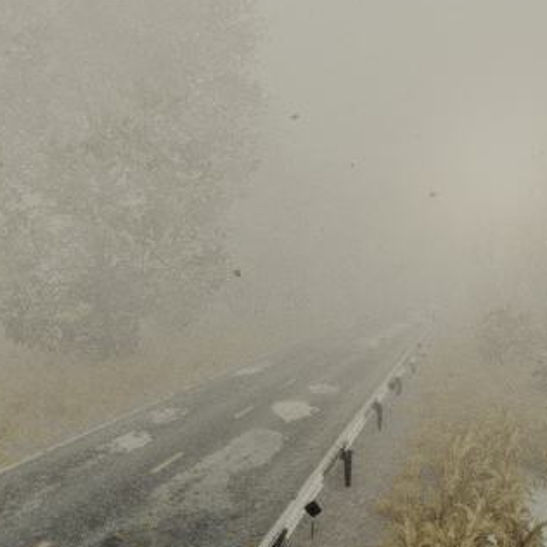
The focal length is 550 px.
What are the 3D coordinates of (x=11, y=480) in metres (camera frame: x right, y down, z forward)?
(-6.12, 4.87, 12.41)

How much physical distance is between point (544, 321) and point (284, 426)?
74.1 feet

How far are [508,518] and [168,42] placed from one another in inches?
845

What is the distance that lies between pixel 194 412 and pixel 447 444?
26.9 ft

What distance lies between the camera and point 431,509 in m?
9.33

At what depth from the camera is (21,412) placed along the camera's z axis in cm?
1879

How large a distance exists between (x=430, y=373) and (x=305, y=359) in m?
7.07

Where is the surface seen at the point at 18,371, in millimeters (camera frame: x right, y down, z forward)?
(-11115, 4400, 23961)

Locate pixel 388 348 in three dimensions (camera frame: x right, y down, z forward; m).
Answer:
(6.98, 4.72, 33.00)

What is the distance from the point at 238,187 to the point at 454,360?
14810 millimetres

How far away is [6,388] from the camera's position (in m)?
21.3

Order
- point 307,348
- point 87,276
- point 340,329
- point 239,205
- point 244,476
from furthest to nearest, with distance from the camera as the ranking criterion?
point 239,205 → point 340,329 → point 307,348 → point 87,276 → point 244,476

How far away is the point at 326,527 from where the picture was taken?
10778 millimetres

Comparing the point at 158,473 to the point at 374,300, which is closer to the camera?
the point at 158,473

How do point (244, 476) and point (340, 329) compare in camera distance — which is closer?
point (244, 476)

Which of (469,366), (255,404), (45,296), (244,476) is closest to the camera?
(244,476)

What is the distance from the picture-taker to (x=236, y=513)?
10.9m

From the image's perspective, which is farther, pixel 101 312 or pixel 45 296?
pixel 101 312

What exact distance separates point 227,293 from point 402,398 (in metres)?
24.7

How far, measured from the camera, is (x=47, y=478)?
40.9ft

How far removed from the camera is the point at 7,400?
19.7 metres
